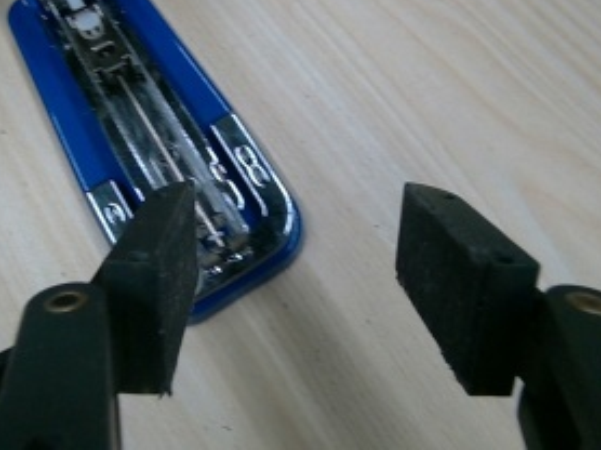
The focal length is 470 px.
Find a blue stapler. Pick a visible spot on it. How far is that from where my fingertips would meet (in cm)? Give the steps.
Where the fingertips would meet: at (295, 217), depth ≈ 11.2 cm
Blue stapler: at (152, 133), depth ≈ 15.1 cm
Forward = object depth - fingertip depth = 15.1 - 11.2 = 3.9 cm
Right of the fingertips ≈ -4.3 cm
Down from the fingertips ≈ -2.5 cm
Distance = sqrt(forward^2 + right^2 + down^2) = sqrt(3.9^2 + (-4.3)^2 + (-2.5)^2) = 6.3 cm
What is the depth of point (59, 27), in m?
0.15
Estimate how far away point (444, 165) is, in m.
0.16
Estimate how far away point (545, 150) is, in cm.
16.6
